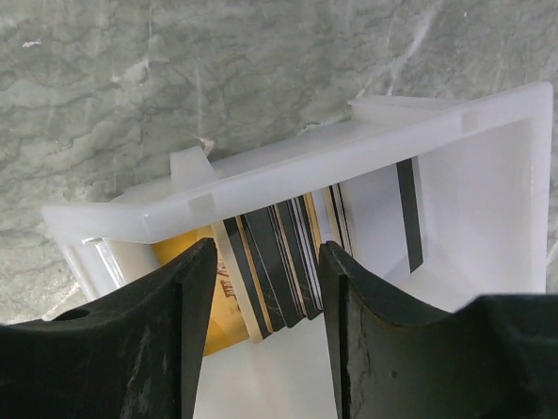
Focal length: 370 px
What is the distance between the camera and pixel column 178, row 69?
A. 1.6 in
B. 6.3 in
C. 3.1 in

B. 6.3 in

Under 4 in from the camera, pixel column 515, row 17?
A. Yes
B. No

B. No

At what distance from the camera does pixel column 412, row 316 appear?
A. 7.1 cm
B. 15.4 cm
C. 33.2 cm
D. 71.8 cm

A. 7.1 cm

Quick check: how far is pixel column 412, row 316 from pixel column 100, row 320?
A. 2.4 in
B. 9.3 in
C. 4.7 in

A. 2.4 in

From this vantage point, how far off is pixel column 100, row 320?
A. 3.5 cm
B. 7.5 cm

B. 7.5 cm

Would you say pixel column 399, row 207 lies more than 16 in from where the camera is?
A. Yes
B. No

B. No

